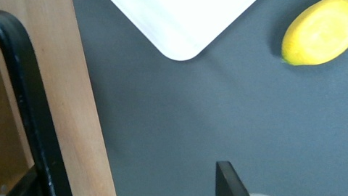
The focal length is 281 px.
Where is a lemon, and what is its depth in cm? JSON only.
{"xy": [321, 31], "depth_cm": 28.1}
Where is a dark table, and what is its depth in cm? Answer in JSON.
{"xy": [203, 128], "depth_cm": 39.6}
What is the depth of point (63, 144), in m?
0.182
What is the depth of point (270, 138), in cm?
37.0
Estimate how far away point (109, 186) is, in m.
0.229
